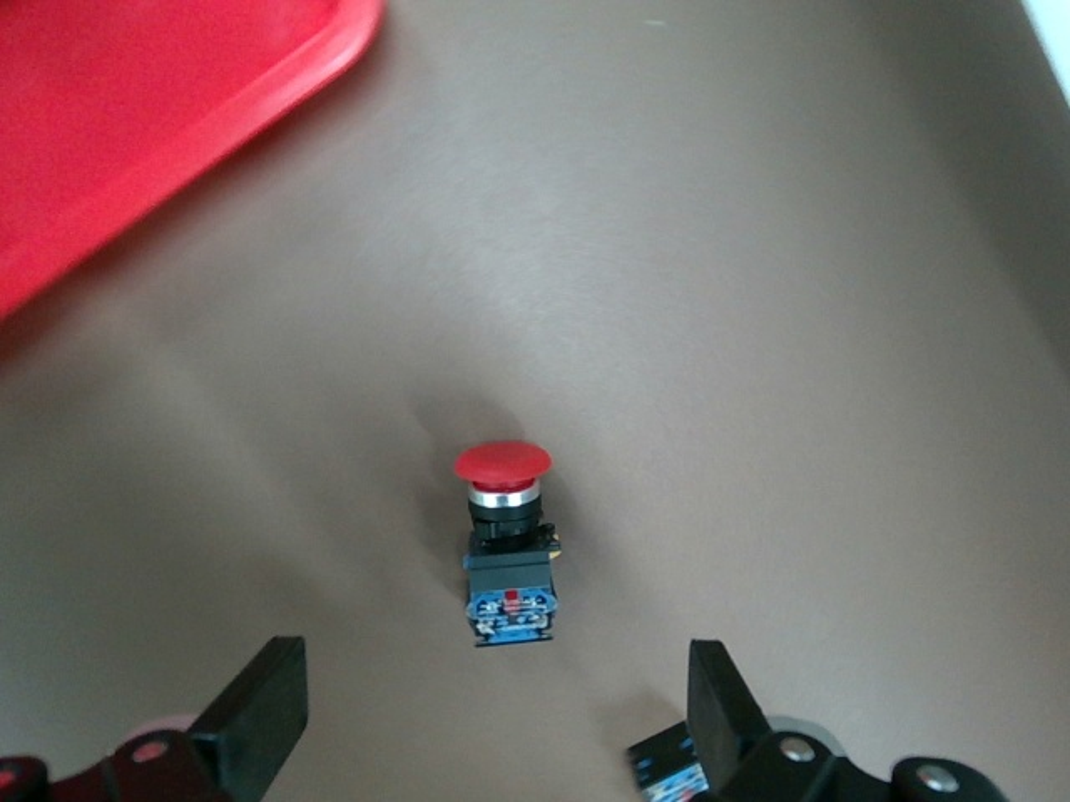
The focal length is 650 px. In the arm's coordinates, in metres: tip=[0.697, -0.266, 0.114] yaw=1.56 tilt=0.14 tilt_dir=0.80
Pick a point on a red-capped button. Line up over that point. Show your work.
Red-capped button: at (510, 463)
Spot straight below the gripper: (490, 527)
Error right in the picture: about 0.009 m
Error up in the picture: about 0.024 m
Picture right, in the arm's axes = (cos(yaw), sin(yaw)) = (cos(1.56), sin(1.56)) = (0.011, 1.000)
Picture up, in the arm's axes = (-sin(yaw), cos(yaw)) = (-1.000, 0.011)
Move = error right * picture right + error up * picture up = 0.009 * (0.011, 1.000) + 0.024 * (-1.000, 0.011) = (-0.024, 0.009) m
New position = tip + move = (0.697, -0.266) + (-0.024, 0.009) = (0.673, -0.257) m
Distance to move = sqrt((-0.024)^2 + 0.009^2) = 0.026 m
Lined up to begin with (within 0.02 m)? 0.026 >= 0.02, so no
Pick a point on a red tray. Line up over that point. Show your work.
Red tray: at (127, 96)
Spot straight below the gripper: (490, 527)
Error right in the picture: about -0.130 m
Error up in the picture: about 0.166 m
Picture right, in the arm's axes = (cos(yaw), sin(yaw)) = (cos(1.56), sin(1.56)) = (0.011, 1.000)
Picture up, in the arm's axes = (-sin(yaw), cos(yaw)) = (-1.000, 0.011)
Move = error right * picture right + error up * picture up = -0.130 * (0.011, 1.000) + 0.166 * (-1.000, 0.011) = (-0.167, -0.128) m
New position = tip + move = (0.697, -0.266) + (-0.167, -0.128) = (0.530, -0.394) m
Distance to move = sqrt((-0.167)^2 + (-0.128)^2) = 0.210 m
Lined up to begin with (within 0.02 m)? 0.210 >= 0.02, so no
